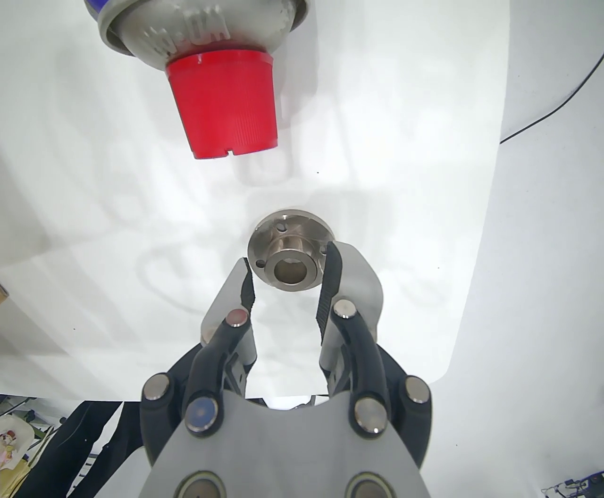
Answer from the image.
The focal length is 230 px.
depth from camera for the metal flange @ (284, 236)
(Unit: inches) About 5.1 inches
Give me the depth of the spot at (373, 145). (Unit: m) About 0.113 meters
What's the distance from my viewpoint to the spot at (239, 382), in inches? About 3.1 inches
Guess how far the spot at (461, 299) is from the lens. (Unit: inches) About 6.3 inches
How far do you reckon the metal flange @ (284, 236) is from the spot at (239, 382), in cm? About 7.5 centimeters
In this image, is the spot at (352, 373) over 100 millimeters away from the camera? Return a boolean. False
